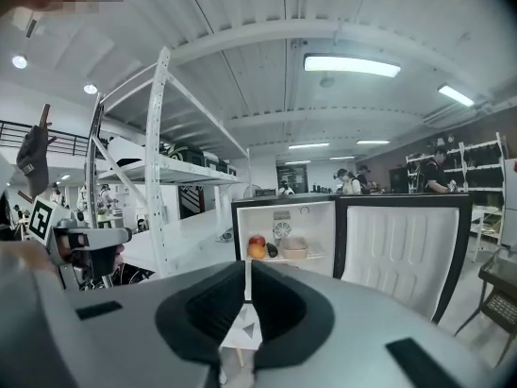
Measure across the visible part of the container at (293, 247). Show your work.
True size ≈ 11.0 cm
Edge pixels: (281, 248), (307, 248)
Size in pixels = 307 - 281 = 26 px
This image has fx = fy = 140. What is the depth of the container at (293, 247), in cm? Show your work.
Depth = focal length × true size / size in pixels = 140 × 11.0 / 26 = 59.2 cm
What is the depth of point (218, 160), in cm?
154.5
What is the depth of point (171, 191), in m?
3.897
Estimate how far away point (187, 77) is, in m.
1.552
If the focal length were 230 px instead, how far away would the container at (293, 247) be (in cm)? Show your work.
Depth = focal length × true size / size in pixels = 230 × 11.0 / 26 = 97.3 cm
